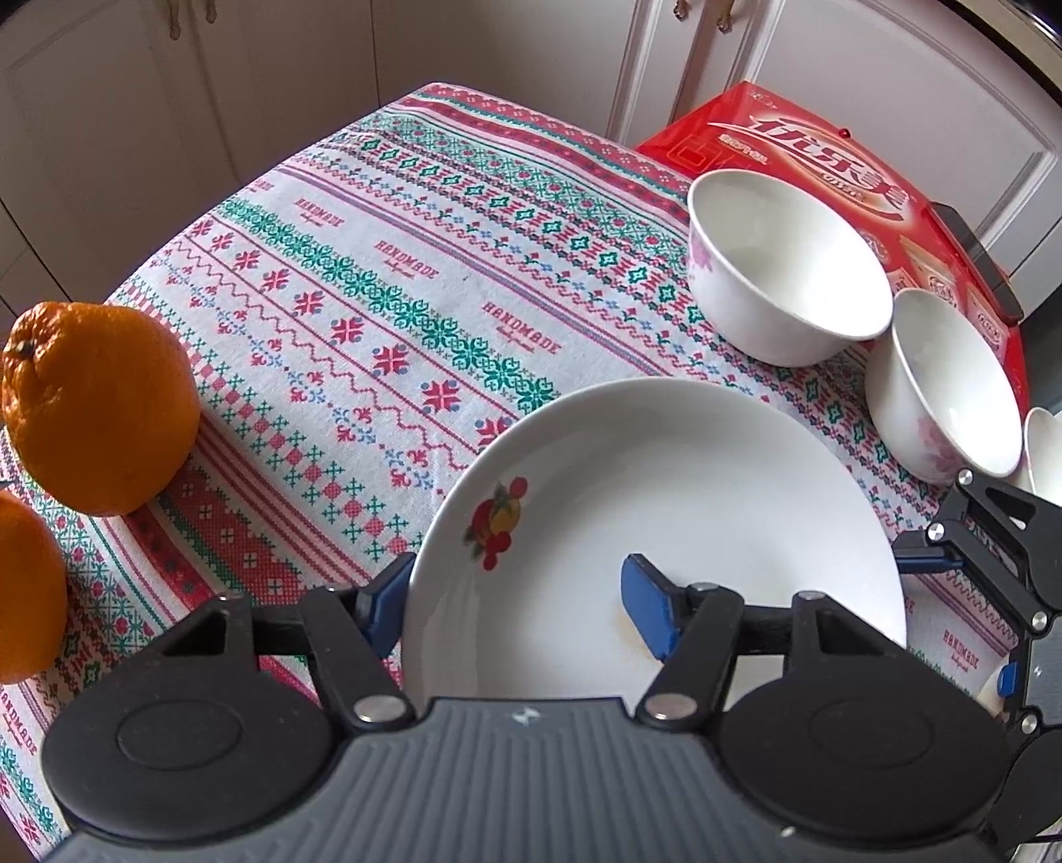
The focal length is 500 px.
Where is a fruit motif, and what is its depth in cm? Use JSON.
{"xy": [496, 516], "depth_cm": 14.7}
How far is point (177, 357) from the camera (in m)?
0.150
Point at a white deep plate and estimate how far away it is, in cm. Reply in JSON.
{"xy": [691, 474], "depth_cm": 16.8}
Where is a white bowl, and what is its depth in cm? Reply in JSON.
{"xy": [783, 277], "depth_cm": 23.8}
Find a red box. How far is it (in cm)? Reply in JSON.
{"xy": [747, 127], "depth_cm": 35.6}
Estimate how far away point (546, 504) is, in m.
0.157
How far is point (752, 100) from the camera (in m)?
0.396
